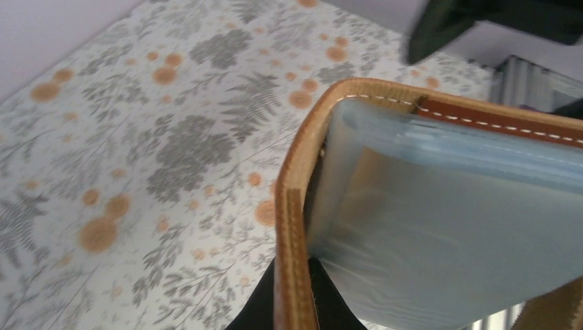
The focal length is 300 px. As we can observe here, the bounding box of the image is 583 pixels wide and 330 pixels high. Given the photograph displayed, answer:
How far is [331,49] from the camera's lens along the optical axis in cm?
59.9

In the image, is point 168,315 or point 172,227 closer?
point 168,315

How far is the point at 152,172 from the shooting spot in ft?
1.394

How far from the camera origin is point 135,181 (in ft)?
1.363

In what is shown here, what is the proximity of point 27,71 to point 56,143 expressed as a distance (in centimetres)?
14.5

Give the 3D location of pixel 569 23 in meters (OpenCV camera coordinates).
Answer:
(0.138, -0.070, 0.148)

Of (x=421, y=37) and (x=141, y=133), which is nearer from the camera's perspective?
(x=421, y=37)

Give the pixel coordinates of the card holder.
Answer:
(440, 213)

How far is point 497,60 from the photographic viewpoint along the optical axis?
2.193 feet

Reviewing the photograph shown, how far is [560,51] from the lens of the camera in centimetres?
61.6

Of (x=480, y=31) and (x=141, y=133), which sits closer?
(x=141, y=133)

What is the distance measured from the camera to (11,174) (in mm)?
398

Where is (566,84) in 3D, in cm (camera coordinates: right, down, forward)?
(58.9, -17.2, 63.5)

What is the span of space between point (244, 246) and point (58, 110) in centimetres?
35.9

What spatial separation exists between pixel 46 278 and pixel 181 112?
0.917ft

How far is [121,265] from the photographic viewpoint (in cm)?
36.2

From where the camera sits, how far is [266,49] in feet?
1.887

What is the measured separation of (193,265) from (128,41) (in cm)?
42.9
